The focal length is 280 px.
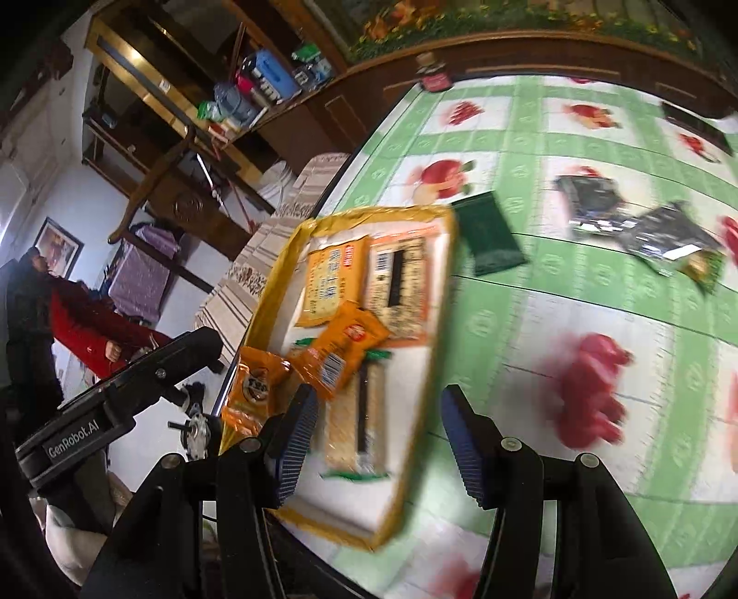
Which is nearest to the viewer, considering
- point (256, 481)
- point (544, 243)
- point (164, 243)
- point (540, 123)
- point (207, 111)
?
point (256, 481)

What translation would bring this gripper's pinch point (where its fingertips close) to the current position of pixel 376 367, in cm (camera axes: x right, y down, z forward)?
(-0.2, 0.4, 10.2)

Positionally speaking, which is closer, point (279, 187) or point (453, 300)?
point (453, 300)

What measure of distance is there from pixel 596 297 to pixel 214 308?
0.856m

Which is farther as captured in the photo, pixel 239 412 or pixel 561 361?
pixel 239 412

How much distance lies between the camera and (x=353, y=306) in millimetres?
253

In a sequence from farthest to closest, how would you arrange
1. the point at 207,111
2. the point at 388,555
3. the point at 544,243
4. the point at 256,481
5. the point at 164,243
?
the point at 164,243, the point at 207,111, the point at 544,243, the point at 388,555, the point at 256,481

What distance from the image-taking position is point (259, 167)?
1.721 m

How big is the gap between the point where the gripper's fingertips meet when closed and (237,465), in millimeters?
76

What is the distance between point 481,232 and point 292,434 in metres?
0.240

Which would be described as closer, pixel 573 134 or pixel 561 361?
pixel 561 361

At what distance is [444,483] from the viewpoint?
0.180m

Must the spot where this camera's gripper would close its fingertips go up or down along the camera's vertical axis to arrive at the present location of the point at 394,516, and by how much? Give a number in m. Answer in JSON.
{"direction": "down", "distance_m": 0.102}

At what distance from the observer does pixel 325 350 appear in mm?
225

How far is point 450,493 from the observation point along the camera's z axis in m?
0.175

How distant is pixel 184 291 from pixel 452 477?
3153 mm

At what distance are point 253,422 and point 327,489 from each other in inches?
3.68

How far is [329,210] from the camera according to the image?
370 millimetres

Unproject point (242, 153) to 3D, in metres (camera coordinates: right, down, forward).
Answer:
(-0.936, -1.148, 1.581)

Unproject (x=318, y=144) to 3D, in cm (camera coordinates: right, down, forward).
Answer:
(-32.1, -94.5, 132.6)

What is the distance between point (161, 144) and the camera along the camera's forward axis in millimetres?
2255

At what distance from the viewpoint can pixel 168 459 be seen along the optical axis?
0.061 meters

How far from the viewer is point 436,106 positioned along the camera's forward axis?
41.0 centimetres

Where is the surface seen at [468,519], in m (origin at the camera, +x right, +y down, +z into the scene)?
(0.067, 0.146, 0.159)

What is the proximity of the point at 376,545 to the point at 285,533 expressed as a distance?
117 millimetres

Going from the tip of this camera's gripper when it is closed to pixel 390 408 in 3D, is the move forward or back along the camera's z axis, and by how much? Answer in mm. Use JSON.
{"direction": "forward", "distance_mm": 90}

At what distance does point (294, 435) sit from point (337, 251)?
0.806 ft
